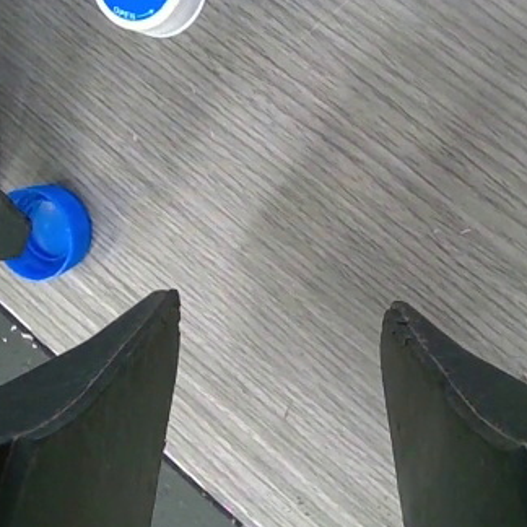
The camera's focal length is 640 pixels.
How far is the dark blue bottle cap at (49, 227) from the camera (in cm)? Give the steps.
Physical size ≈ 3.0 cm
Edge pixels: (48, 279), (50, 185)
Size in the image = √((50 - 48)² + (279 - 185)²) = 94 px
Distance from the camera = focal length · physical size / size in the image = 640 · 3.0 / 94 = 20.4 cm
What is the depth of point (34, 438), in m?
0.069
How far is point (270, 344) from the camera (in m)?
0.198
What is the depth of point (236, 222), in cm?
19.4
